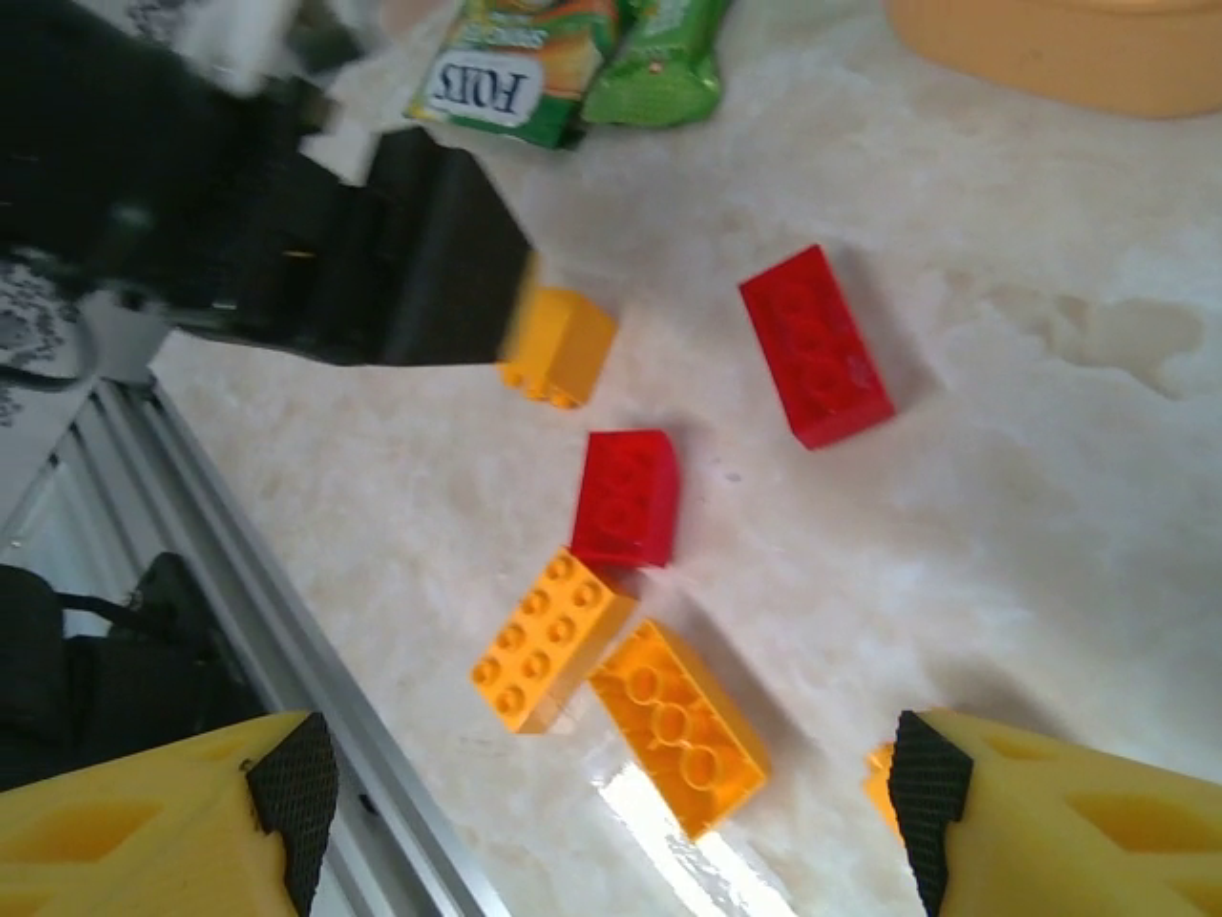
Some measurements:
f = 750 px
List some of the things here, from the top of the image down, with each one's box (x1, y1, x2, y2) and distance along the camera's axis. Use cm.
- green snack packet: [582, 0, 729, 128], 33.8 cm
- green snack packet: [407, 0, 624, 147], 37.5 cm
- red toy brick: [741, 246, 895, 449], 24.4 cm
- red toy brick: [571, 430, 680, 567], 26.8 cm
- orange toy brick: [472, 548, 636, 734], 27.1 cm
- orange toy brick: [590, 621, 771, 841], 23.2 cm
- orange toy brick: [863, 743, 901, 839], 19.7 cm

